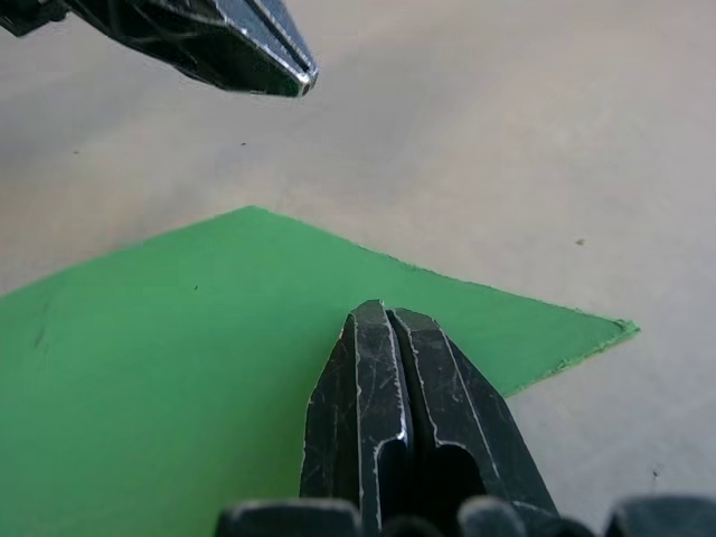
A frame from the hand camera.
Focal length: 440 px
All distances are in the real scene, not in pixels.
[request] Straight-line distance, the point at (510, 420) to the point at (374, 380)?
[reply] 0.8 inches
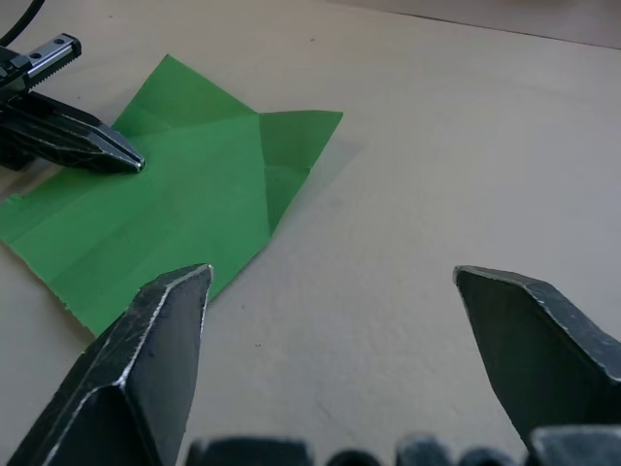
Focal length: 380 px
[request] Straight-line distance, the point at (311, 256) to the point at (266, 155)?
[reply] 2.7 inches
